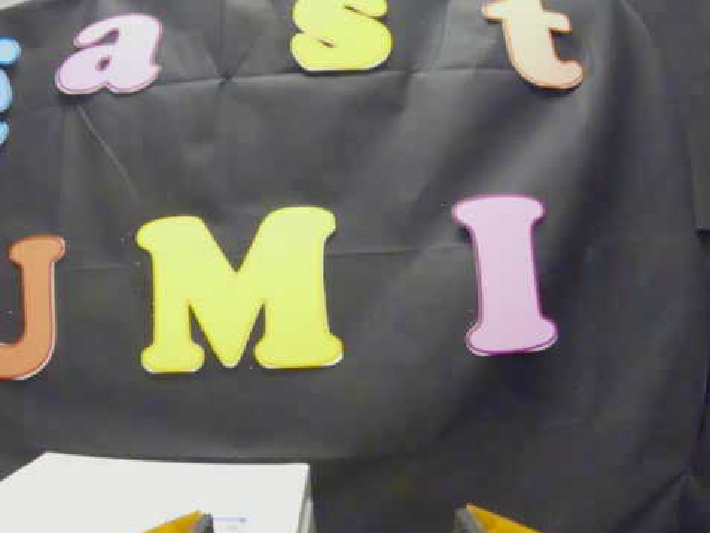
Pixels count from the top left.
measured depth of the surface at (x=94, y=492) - 0.442 meters
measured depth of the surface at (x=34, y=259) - 0.725 meters
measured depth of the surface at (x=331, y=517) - 0.763 meters
